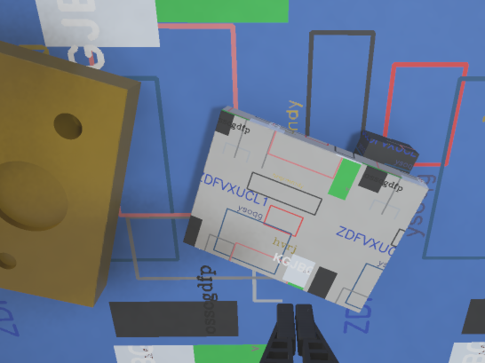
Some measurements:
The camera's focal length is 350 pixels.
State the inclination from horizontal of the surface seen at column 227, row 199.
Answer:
11 degrees
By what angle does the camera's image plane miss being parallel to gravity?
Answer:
64 degrees
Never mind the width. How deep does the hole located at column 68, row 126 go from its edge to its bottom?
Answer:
20 mm
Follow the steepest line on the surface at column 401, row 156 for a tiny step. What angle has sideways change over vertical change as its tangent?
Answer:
90 degrees
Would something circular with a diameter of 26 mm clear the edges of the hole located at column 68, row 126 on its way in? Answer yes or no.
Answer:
no
